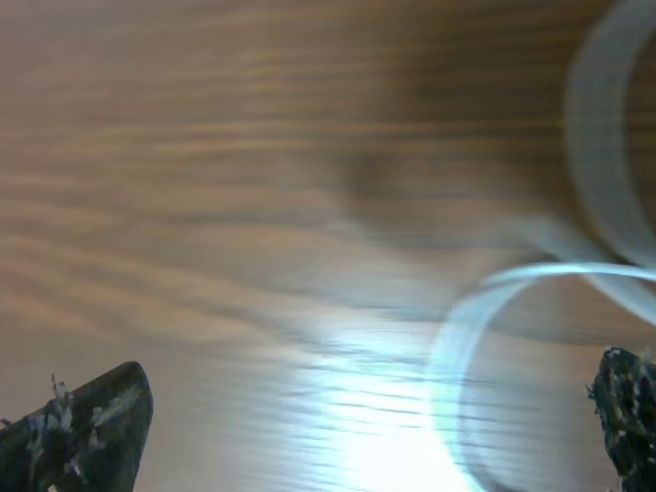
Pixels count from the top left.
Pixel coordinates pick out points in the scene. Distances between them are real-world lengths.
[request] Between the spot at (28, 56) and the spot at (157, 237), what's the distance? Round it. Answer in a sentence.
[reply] The Euclidean distance from the spot at (28, 56) to the spot at (157, 237) measures 4 inches.
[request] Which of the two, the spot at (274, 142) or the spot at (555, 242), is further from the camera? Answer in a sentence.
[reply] Comparing the spot at (274, 142) with the spot at (555, 242), the object at greater depth is the spot at (274, 142).
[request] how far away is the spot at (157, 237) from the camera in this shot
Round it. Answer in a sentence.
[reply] Looking through the camera, the spot at (157, 237) is about 7 inches away.
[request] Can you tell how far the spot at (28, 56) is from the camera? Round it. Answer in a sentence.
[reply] The camera is separated from the spot at (28, 56) by 8 inches.
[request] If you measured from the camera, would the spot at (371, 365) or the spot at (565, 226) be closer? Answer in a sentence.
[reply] Comparing the spot at (371, 365) with the spot at (565, 226), the nearer to the camera is the spot at (565, 226).
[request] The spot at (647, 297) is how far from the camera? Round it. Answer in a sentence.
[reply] The distance from the camera to the spot at (647, 297) is 5 inches.
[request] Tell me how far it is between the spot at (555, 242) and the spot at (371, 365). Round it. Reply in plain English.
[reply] Straight-line distance, the spot at (555, 242) to the spot at (371, 365): 3 inches.
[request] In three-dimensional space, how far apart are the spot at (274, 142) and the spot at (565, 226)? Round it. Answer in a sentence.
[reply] Between the spot at (274, 142) and the spot at (565, 226), the distance is 4 inches.
